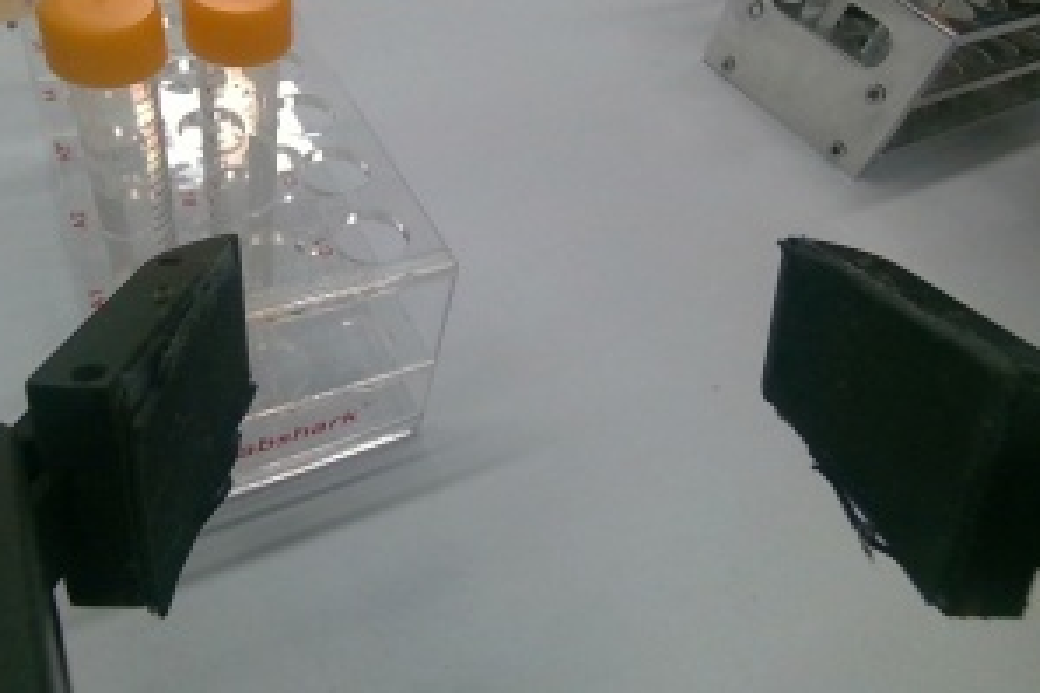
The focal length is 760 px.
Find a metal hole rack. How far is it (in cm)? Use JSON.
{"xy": [877, 85], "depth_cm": 31.6}
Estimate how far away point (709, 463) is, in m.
0.229
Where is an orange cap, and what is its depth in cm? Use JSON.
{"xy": [99, 12], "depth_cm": 13.2}
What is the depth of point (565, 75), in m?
0.366
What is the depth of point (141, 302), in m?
0.080
